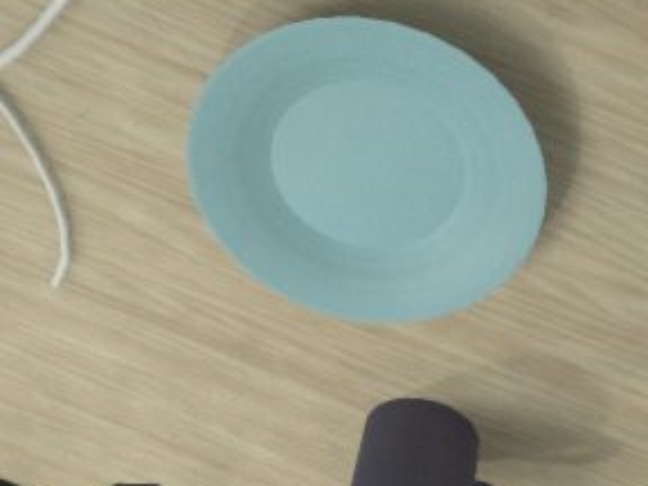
How far apart are pixel (x=518, y=208) and the plate @ (x=365, y=169) in real space, point to point? -> About 0.074 meters apart.
So is the plate @ (x=365, y=169) further from the camera than 0.5 meters, would you say? Return a boolean. -> false
Please tell me the depth of pixel (x=41, y=230) as seen from the camera. -> Depth: 0.438 meters.
Which sits further from the lens, pixel (x=518, y=208) or pixel (x=5, y=388)? -> Probably pixel (x=5, y=388).
